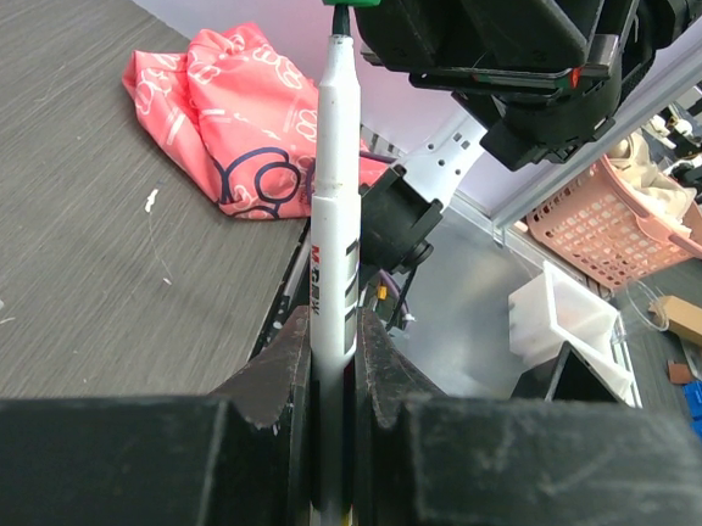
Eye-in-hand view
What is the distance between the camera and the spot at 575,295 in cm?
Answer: 67.0 cm
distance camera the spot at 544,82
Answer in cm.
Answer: 13.2 cm
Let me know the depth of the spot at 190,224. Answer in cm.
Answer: 47.2 cm
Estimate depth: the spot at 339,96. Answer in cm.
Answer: 8.7 cm
